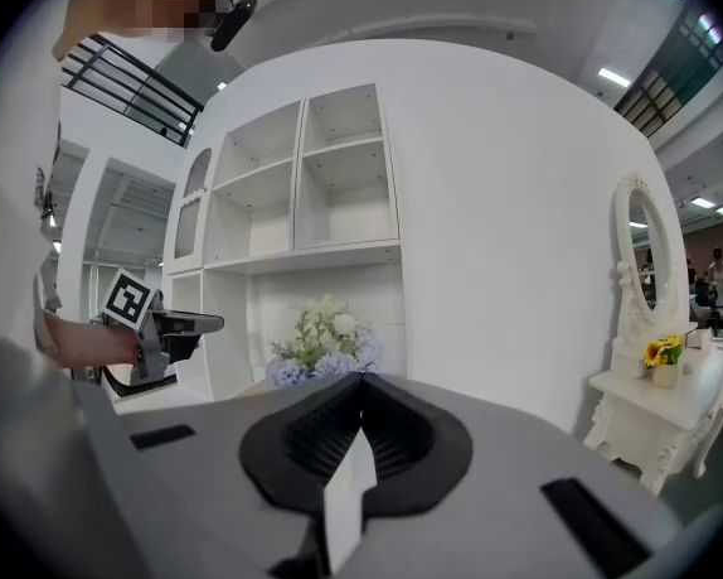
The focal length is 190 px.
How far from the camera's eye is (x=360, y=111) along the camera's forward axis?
574 mm

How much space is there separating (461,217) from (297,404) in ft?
2.380

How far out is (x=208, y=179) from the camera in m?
0.578

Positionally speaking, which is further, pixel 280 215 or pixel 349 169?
pixel 280 215

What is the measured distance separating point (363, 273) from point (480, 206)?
1.662 ft

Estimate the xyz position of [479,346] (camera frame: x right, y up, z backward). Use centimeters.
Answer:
(41.6, -20.3, -59.6)

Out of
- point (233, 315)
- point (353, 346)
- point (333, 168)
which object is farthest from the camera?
point (233, 315)

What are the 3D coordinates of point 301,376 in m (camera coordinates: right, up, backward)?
(-0.073, -0.106, -0.215)

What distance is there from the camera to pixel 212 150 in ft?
1.923

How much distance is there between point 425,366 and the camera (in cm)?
63.6

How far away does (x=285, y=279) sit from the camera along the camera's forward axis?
0.783 meters

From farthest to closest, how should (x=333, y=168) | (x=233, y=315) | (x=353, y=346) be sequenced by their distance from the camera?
(x=233, y=315) → (x=333, y=168) → (x=353, y=346)

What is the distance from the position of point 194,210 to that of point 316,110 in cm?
62.9

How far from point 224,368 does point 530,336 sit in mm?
1184

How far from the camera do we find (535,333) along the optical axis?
0.547 meters

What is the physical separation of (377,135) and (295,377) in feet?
2.932

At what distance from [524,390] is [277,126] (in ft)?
4.776

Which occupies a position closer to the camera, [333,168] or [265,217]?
[333,168]

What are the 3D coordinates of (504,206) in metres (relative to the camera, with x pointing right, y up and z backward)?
(0.532, 0.309, -0.571)

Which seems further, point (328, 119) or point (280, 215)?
point (280, 215)

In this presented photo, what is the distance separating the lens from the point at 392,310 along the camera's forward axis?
27.37 inches

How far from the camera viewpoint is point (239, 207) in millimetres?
731

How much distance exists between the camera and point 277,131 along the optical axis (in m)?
0.636
